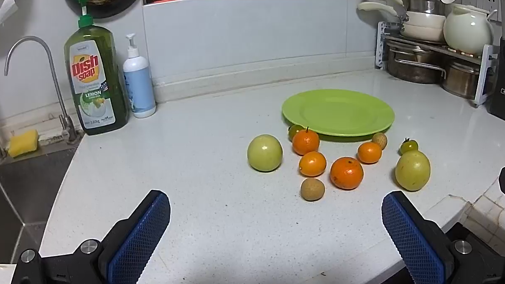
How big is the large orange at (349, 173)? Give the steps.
Real span ≈ 4.0 cm
Endpoints: (330, 170), (363, 176)
Span in the image = √((363 − 330)² + (176 − 170)²) = 34 px
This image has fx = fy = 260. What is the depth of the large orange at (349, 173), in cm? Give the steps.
Distance from the camera = focal length × real span / span in the image = 260 × 4.0 / 34 = 30.6 cm
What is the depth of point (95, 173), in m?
0.331
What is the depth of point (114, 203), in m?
0.277
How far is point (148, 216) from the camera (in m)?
0.087
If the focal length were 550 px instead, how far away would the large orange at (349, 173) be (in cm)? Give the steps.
Distance from the camera = focal length × real span / span in the image = 550 × 4.0 / 34 = 64.7 cm
